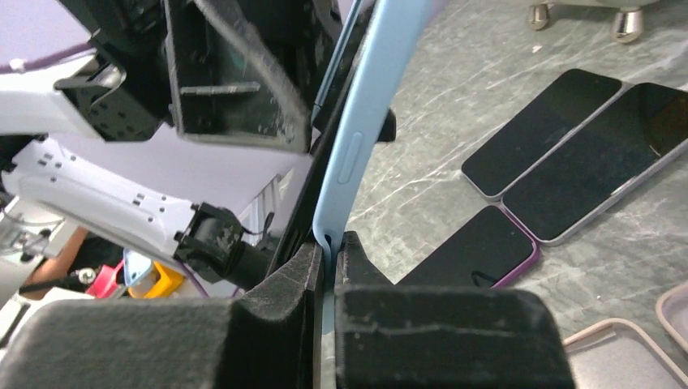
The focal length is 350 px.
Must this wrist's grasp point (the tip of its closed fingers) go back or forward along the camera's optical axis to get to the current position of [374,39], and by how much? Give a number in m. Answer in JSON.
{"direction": "back", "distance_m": 0.063}

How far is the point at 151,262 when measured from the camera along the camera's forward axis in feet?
2.635

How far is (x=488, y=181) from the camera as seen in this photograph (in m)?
0.338

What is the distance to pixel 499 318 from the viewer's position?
0.032 metres

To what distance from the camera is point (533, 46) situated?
16.46 inches

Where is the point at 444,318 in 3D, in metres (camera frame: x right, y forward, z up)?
(0.009, 0.032, -0.011)

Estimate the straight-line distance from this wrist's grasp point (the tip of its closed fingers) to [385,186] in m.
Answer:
0.326

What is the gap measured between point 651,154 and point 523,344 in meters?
0.293

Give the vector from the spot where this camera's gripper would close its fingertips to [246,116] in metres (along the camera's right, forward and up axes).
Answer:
(-0.040, 0.006, 0.053)

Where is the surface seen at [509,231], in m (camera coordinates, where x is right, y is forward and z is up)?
(0.131, 0.288, -0.032)

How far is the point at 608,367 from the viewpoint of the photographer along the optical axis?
0.655ft

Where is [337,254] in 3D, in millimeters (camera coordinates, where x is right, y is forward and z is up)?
(-4, 114, -20)

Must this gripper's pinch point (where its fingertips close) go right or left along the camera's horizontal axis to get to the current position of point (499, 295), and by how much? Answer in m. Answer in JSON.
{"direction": "right", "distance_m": 0.020}

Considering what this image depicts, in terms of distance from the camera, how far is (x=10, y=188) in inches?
15.50

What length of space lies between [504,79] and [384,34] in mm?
394

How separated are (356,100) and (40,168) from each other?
466 millimetres

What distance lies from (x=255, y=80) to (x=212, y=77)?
0.122ft

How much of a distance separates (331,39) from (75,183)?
39.3 cm

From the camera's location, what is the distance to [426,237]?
364mm

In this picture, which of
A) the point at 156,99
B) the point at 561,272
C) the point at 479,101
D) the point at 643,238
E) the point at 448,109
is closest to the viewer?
the point at 643,238

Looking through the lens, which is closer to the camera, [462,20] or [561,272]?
[561,272]

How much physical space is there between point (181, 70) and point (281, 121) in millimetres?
62

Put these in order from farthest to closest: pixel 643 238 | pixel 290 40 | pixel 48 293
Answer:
pixel 48 293 > pixel 643 238 > pixel 290 40

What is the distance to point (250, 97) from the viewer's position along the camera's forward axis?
0.151m

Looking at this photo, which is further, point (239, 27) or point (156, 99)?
point (156, 99)

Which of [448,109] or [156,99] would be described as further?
[448,109]

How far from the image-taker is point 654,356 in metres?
0.189
